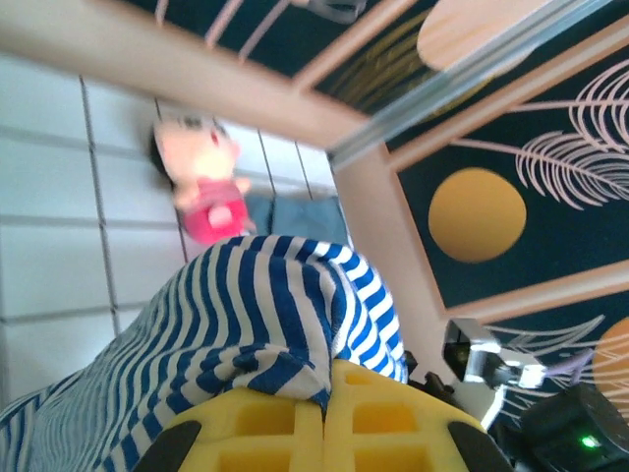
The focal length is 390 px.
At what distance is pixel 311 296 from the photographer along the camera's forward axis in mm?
93

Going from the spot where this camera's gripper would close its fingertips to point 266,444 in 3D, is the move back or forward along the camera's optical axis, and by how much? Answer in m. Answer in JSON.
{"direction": "back", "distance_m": 0.035}

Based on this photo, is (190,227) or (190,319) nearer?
(190,319)

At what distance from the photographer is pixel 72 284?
399 millimetres

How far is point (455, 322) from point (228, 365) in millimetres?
285

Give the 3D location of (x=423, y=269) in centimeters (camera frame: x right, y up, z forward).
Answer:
(22.7, -6.5, 79.9)

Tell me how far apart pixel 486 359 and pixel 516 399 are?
48.6 cm

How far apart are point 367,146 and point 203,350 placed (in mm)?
831

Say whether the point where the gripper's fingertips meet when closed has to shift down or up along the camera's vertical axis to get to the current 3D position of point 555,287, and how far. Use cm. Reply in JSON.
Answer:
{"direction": "down", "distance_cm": 4.9}

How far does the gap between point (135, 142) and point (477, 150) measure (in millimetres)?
596

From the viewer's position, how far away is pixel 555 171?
2.153 ft

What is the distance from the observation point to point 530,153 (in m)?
0.68

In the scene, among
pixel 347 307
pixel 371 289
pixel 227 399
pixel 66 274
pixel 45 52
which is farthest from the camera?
pixel 45 52

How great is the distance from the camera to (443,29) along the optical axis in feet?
2.04

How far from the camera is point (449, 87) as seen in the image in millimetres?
747

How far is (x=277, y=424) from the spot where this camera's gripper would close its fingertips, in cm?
2.3

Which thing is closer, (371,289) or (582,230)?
(371,289)

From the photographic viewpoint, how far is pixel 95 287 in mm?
415

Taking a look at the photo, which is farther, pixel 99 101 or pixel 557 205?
pixel 557 205

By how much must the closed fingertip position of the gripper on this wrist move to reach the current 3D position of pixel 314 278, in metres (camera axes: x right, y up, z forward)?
(-0.001, 0.024, 0.002)

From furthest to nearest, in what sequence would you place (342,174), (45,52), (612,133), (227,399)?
(342,174)
(612,133)
(45,52)
(227,399)

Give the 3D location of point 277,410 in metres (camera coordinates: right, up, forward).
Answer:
(-0.006, -0.032, 0.071)

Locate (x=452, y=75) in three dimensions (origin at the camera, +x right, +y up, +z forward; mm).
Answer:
(268, 312, 739)

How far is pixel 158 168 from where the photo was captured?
1.734 feet

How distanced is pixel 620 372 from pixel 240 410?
0.74 m

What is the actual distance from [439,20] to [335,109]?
240mm

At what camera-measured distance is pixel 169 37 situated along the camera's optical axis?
49.0 centimetres
